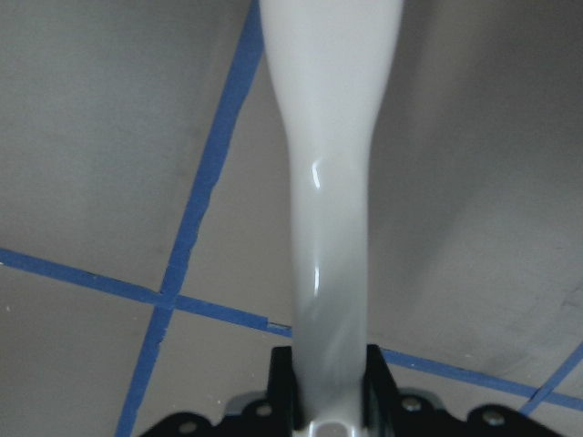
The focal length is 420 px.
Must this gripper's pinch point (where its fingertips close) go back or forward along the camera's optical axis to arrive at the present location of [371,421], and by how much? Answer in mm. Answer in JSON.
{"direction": "back", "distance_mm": 24}

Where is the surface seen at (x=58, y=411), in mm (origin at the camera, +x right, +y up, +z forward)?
(-143, -117, 258)

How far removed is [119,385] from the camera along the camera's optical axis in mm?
250

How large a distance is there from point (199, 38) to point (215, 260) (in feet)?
0.335

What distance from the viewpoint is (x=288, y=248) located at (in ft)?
0.685

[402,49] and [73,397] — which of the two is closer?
[402,49]

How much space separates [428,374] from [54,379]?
22.2 cm

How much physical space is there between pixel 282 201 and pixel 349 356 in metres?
0.087

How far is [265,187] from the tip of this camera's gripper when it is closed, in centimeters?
8.3

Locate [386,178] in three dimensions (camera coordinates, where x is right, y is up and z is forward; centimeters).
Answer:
(4.3, 1.9, 19.3)

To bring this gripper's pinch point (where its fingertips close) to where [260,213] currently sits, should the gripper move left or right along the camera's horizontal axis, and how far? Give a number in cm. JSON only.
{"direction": "left", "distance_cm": 2.7}

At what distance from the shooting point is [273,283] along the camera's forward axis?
0.718 ft

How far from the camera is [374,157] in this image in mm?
187

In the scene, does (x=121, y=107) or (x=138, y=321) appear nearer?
(x=121, y=107)

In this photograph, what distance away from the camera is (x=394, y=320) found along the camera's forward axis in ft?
0.775

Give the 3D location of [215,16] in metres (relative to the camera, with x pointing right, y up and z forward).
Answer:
(-0.029, 0.075, 0.157)

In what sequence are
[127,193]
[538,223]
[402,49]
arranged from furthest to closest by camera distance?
[538,223]
[127,193]
[402,49]

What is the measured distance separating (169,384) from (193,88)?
0.175m

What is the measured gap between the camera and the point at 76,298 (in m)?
0.217

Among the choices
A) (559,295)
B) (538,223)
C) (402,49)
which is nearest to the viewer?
(402,49)

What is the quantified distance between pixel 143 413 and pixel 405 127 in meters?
0.229

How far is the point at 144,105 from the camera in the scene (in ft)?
0.561

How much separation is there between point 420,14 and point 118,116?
0.126 meters

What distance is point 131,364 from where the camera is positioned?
24.2 cm

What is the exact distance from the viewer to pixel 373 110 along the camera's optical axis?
12.2 cm

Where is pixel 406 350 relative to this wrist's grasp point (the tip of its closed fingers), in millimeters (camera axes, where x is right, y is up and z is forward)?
(55, -19, 88)

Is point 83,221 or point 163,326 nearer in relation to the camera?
point 83,221
